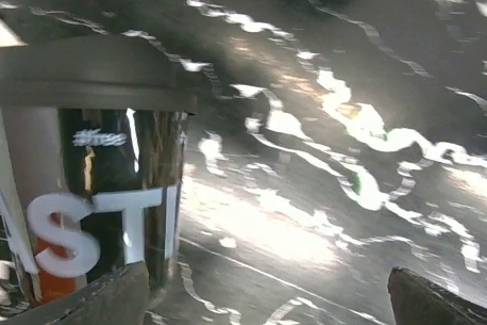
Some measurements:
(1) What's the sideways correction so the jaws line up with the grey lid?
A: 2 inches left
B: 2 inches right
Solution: A
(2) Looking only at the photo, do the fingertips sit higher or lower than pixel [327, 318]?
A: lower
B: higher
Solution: B
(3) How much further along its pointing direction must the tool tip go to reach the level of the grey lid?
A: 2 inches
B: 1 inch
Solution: A
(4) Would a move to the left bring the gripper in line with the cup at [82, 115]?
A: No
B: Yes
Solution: B
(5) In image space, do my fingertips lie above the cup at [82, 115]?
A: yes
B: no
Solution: B
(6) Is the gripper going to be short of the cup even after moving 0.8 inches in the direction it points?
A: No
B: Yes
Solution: B
